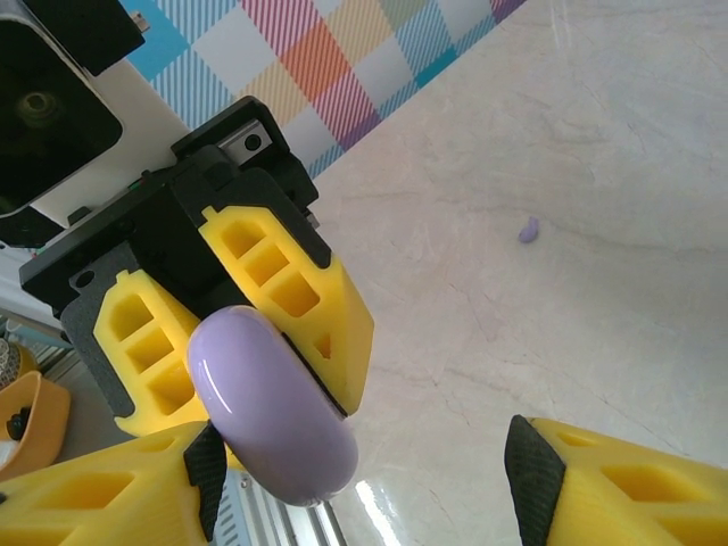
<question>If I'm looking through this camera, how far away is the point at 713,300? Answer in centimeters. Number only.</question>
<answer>36</answer>
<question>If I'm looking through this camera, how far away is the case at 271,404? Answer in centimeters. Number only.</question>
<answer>9</answer>
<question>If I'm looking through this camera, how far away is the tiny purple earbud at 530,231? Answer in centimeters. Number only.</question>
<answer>48</answer>
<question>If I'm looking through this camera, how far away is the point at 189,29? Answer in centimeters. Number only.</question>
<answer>59</answer>
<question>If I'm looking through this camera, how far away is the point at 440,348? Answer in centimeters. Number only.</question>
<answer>46</answer>
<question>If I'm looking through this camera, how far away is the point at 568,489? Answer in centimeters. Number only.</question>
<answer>7</answer>
